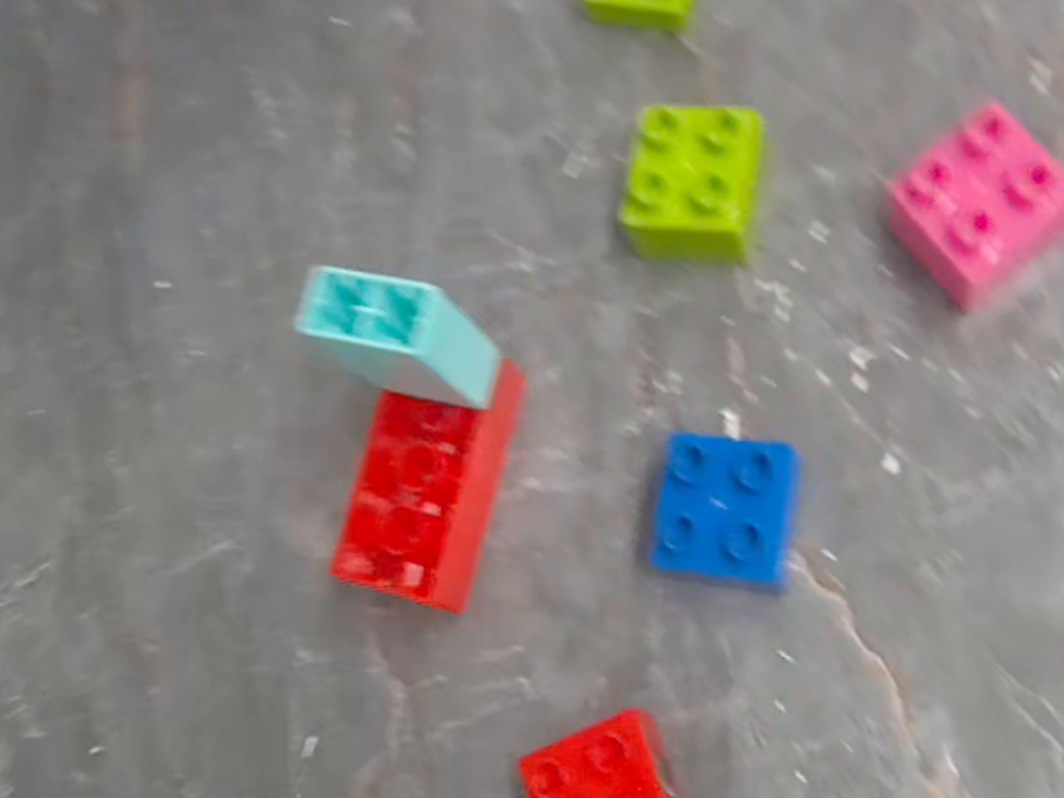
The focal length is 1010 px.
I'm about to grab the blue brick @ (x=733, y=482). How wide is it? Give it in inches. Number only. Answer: 1.3
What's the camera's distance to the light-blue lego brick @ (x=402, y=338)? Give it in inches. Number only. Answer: 9.2
